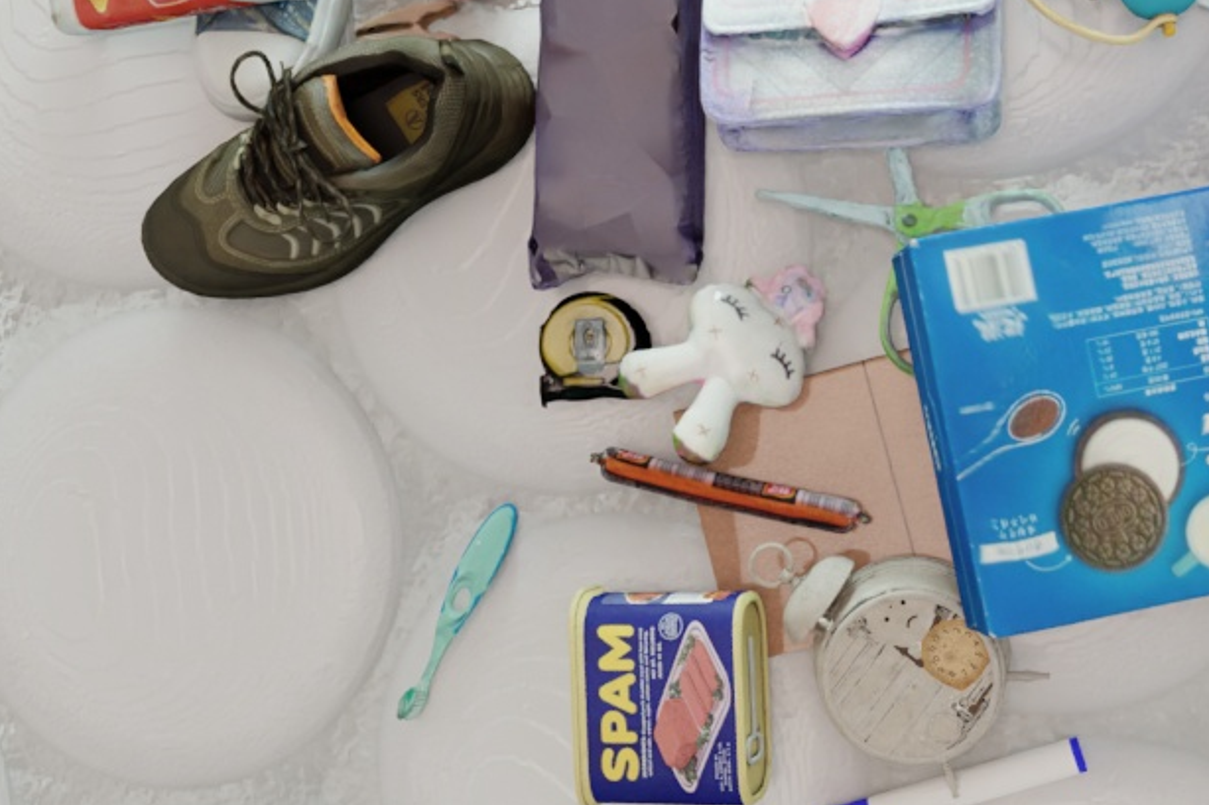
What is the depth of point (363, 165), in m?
0.910
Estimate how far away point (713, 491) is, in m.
0.954
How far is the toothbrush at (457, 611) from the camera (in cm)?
99.9
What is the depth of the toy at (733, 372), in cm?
95.7
